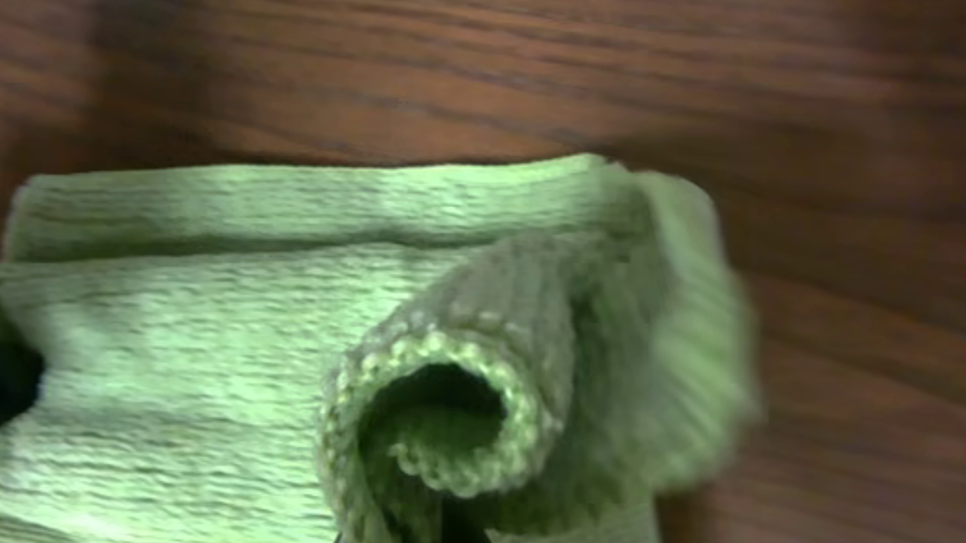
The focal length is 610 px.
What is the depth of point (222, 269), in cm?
17.1
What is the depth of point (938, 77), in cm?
13.7
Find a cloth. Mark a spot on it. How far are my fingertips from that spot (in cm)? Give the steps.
Where the fingertips would meet: pixel (401, 521), depth ≈ 9.5 cm
Cloth: pixel (438, 254), depth ≈ 15.9 cm
Ahead = object depth - fingertip depth = 15.9 - 9.5 = 6.4 cm
Right of the fingertips ≈ 1.0 cm
Down from the fingertips ≈ -4.6 cm
Distance = √(ahead² + right² + down²) = √(6.4² + 1.0² + (-4.6)²) = 7.9 cm
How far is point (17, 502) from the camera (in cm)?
17.1
